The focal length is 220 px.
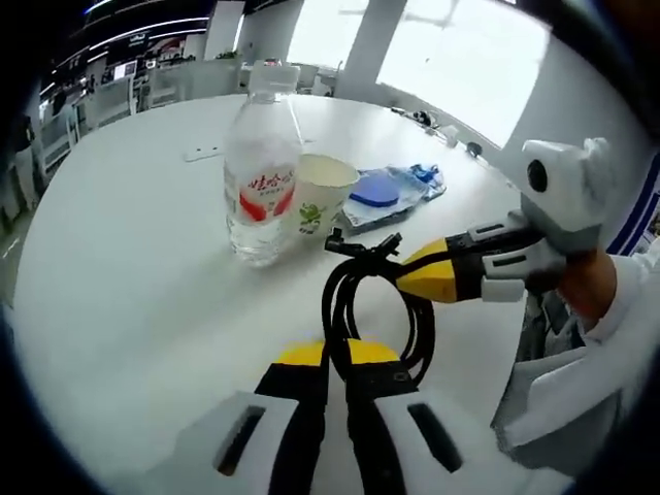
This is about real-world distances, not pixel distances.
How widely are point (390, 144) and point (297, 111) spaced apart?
0.330m

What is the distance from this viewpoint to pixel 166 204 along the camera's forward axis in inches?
8.75

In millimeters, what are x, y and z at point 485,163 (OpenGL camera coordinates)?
(1050, 578, -1196)

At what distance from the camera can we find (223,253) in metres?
0.206

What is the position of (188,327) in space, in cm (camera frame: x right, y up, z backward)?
(-12.8, -7.1, -14.5)

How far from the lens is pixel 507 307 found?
27.1 cm

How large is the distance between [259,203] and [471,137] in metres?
2.398

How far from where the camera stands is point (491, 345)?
0.697 ft

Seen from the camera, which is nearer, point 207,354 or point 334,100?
point 207,354

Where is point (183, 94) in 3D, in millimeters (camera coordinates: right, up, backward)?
(-1798, 1761, -1579)

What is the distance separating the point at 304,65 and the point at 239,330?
10.718 ft

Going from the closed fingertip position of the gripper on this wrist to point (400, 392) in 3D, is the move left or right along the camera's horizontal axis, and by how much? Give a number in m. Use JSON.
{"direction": "right", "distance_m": 0.024}

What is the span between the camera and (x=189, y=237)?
0.203 meters

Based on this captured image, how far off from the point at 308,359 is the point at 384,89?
2976mm

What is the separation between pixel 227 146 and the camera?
128mm

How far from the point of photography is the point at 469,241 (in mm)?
152

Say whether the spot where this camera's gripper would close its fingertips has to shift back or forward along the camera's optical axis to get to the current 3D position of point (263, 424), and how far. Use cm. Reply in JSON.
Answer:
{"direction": "back", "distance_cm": 8.1}

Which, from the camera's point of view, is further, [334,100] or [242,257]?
[334,100]

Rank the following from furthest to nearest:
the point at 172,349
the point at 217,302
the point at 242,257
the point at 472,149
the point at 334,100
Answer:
the point at 472,149 > the point at 334,100 > the point at 242,257 > the point at 217,302 > the point at 172,349

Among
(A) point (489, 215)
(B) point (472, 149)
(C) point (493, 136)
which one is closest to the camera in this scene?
(A) point (489, 215)

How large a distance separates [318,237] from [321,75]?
312.9cm

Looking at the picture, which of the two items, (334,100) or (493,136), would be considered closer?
(334,100)

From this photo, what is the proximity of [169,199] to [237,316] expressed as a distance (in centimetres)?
20.0

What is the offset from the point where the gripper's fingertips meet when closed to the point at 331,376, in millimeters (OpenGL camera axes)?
(-2, -58, -31)

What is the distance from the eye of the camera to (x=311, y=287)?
0.694 ft

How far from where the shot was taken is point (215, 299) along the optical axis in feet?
0.559

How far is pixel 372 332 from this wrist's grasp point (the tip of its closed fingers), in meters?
0.086
